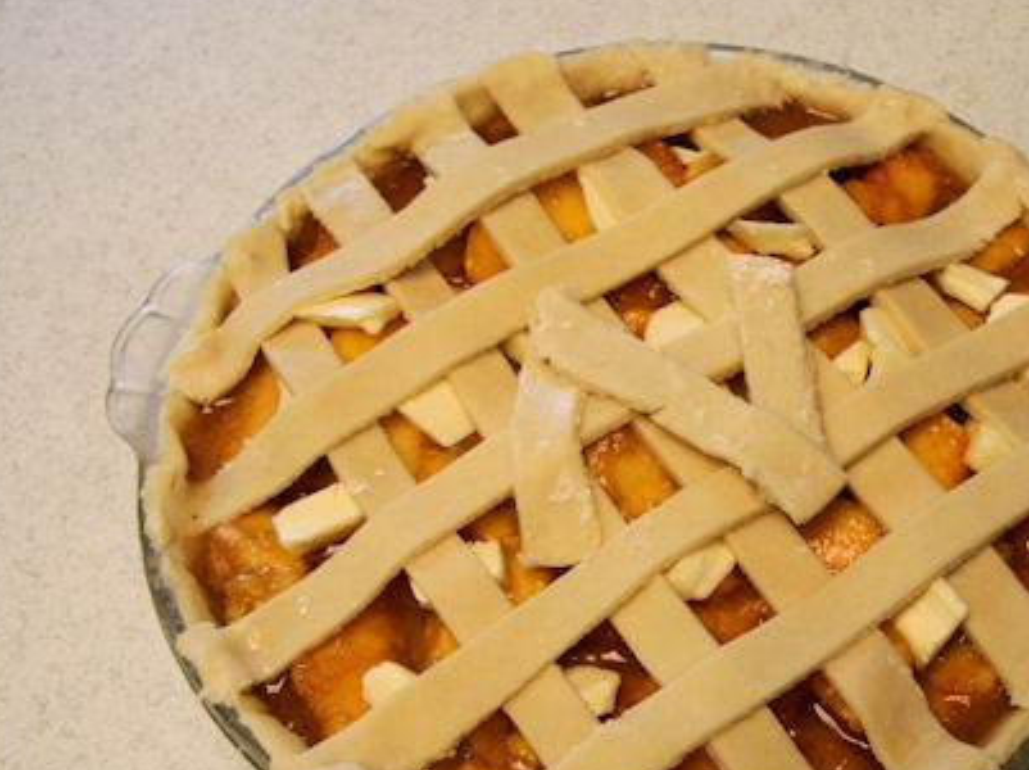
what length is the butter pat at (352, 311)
2.6 centimeters end to end.
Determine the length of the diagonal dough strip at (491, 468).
Around 20.8 centimeters long.
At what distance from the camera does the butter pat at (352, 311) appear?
Estimated at 44.2 centimeters.
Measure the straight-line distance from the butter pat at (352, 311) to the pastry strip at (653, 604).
Straight line: 10.6 centimeters.
